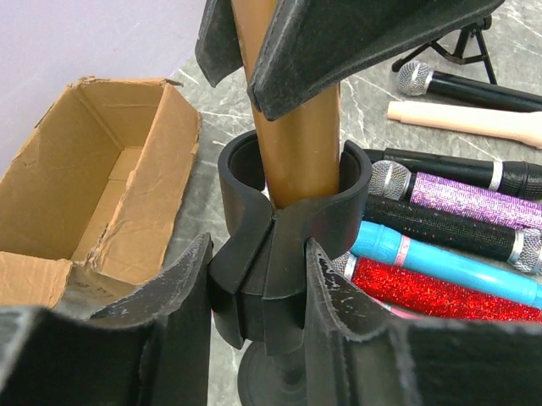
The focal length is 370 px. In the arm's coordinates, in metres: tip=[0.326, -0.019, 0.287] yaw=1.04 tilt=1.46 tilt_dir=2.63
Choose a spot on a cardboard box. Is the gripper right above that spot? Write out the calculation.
Cardboard box: pixel (72, 228)
Going straight down, the gripper lands at: (264, 248)
Offset right in the picture ≈ -0.309 m
Offset up in the picture ≈ 0.164 m
Picture right, in the arm's axes = (cos(yaw), sin(yaw)) = (cos(1.04), sin(1.04)) = (0.506, 0.862)
Picture up, in the arm's axes = (-sin(yaw), cos(yaw)) = (-0.862, 0.506)
Move = offset right × picture right + offset up × picture up = -0.309 × (0.506, 0.862) + 0.164 × (-0.862, 0.506) = (-0.298, -0.183) m
Target = tip + move = (0.326, -0.019) + (-0.298, -0.183) = (0.028, -0.202) m
Length of the move = √((-0.298)² + (-0.183)²) = 0.350 m
Lined up (within 0.02 m)? 0.350 ≥ 0.02, so no
